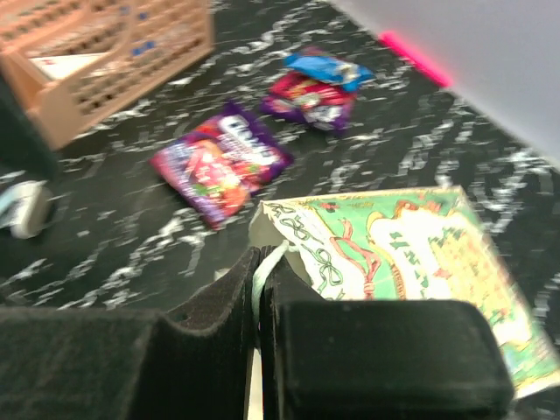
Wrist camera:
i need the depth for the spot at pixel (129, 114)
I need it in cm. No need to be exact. 50 cm.
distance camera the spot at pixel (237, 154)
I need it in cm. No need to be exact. 46 cm.
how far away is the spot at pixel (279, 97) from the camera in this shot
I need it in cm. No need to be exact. 52 cm.
